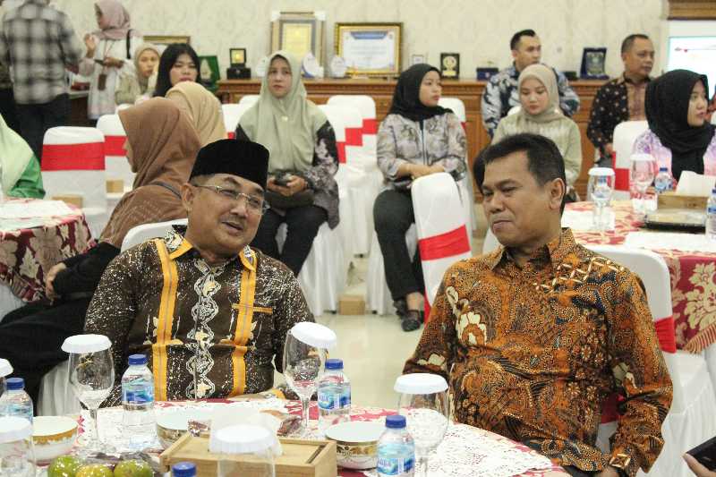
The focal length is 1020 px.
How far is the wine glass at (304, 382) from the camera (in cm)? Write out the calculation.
Edge pixels: (334, 331), (302, 433)
True size ≈ 19.5 cm
Size in pixels = √((334 − 302)² + (433 − 331)²) = 107 px
Depth = focal length × true size ÷ size in pixels = 1020 × 19.5 ÷ 107 = 185.9 cm
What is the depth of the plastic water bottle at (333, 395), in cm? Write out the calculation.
Edge pixels: (328, 358), (328, 427)
True size ≈ 12.6 cm
Size in pixels = 427 − 358 = 69 px
Depth = focal length × true size ÷ size in pixels = 1020 × 12.6 ÷ 69 = 186.3 cm
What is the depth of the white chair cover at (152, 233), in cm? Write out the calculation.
Edge pixels: (122, 241), (186, 218)
True size ≈ 20.1 cm
Size in pixels = √((186 − 122)² + (241 − 218)²) = 68 px
Depth = focal length × true size ÷ size in pixels = 1020 × 20.1 ÷ 68 = 301.5 cm
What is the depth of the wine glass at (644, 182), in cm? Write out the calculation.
Edge pixels: (641, 153), (641, 218)
True size ≈ 26.9 cm
Size in pixels = 218 − 153 = 65 px
Depth = focal length × true size ÷ size in pixels = 1020 × 26.9 ÷ 65 = 422.1 cm
